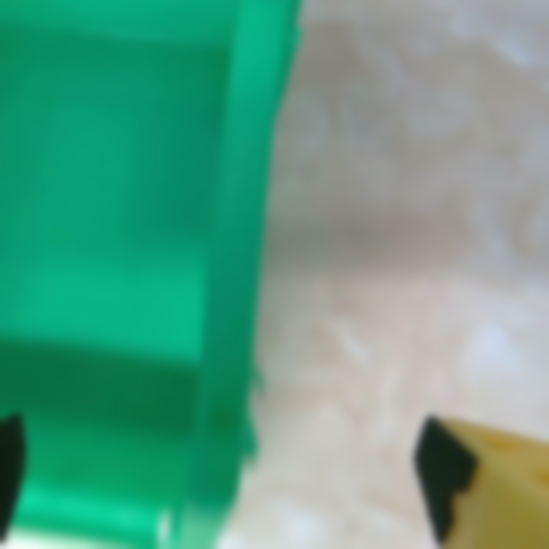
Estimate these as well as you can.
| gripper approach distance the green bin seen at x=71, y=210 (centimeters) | 9.9 |
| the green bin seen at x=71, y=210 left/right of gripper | left |
